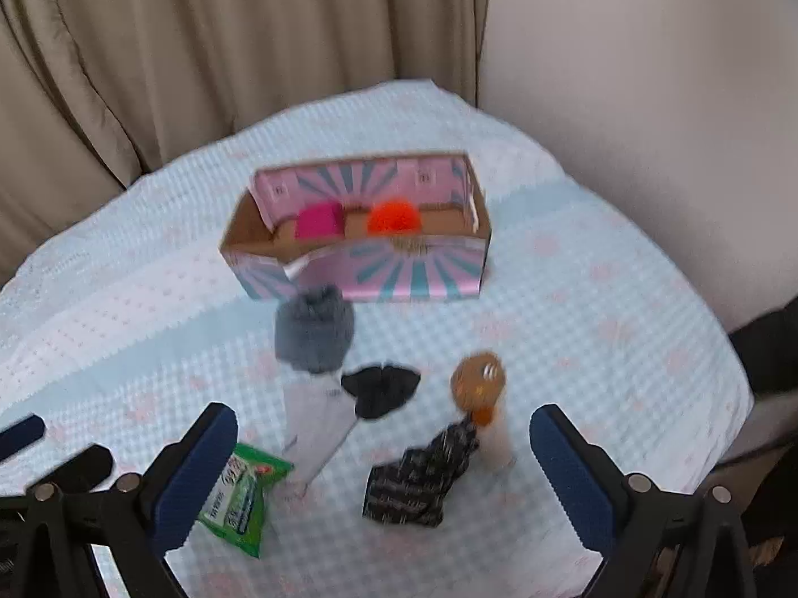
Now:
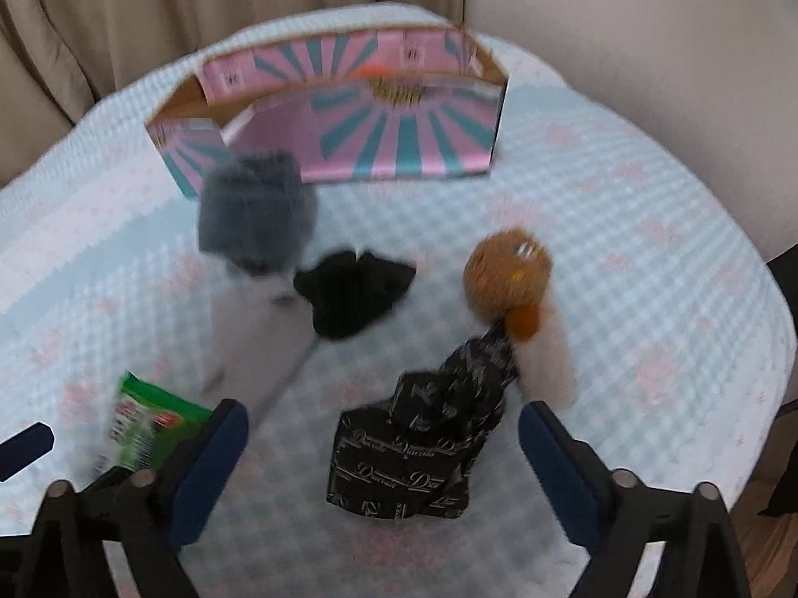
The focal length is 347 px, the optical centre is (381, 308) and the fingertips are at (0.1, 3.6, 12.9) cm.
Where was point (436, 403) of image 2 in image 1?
[423, 465]
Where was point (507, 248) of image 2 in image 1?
[477, 370]
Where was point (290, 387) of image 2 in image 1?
[339, 449]
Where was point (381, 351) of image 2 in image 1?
[397, 428]
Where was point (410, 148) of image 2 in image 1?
[420, 280]
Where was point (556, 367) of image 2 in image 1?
[499, 446]
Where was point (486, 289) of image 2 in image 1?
[460, 396]
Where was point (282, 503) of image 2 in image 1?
[335, 518]
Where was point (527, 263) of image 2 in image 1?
[487, 381]
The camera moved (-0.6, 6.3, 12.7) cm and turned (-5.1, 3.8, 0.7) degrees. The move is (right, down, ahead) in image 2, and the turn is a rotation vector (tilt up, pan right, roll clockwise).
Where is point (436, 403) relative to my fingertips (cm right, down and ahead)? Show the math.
Same point in image 1: (423, 465)
Lens distortion: too large to triangulate
Estimated depth ≈ 14.3 cm
Right of the camera ≈ 2.3 cm
Down from the camera ≈ 4.1 cm
Offset = (right, down, depth) - fingertips = (2.3, 4.1, 14.3) - (0.1, 3.6, 12.9) = (2.2, 0.5, 1.4) cm
Between the fingers? maybe
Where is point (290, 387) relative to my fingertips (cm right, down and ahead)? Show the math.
Same point in image 1: (339, 449)
Lens distortion: small
Corrected for the turn = (339, 449) rotated by (5.1, -3.8, -0.7) degrees = (319, 416)
Parallax in x = 319 - 290 = 29 px
Pixels from centre = 319 - 381 = -62 px
Depth = (focal length × move right - pixels from centre × move ahead) / parallax = (347 × (-0.6) - (-62) × 12.7) / 29 = (-208.2 - (-787.4)) / 29 = 579.2 / 29 = 20.0 cm
Right of the camera ≈ -5.5 cm
Down from the camera ≈ 4.7 cm
Offset = (right, down, depth) - fingertips = (-5.5, 4.7, 20.0) - (0.1, 3.6, 12.9) = (-5.6, 1.1, 7.1) cm
Between the fingers? no
